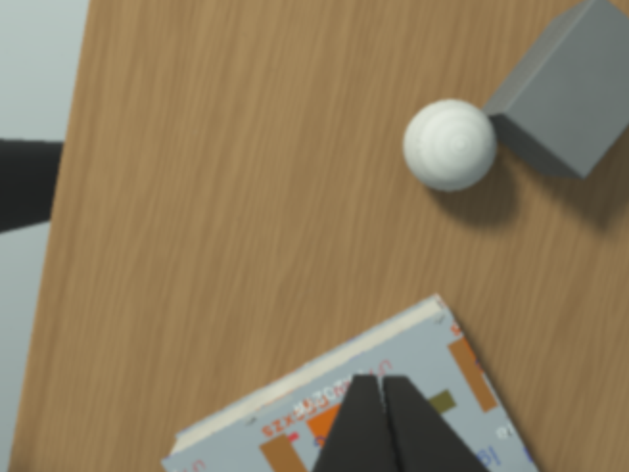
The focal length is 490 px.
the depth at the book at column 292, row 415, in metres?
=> Approximately 0.252 m.
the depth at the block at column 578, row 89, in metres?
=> Approximately 0.202 m.
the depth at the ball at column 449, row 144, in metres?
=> Approximately 0.209 m.
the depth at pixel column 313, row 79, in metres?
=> Approximately 0.247 m.
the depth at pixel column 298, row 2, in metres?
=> Approximately 0.240 m.
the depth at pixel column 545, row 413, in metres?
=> Approximately 0.274 m.
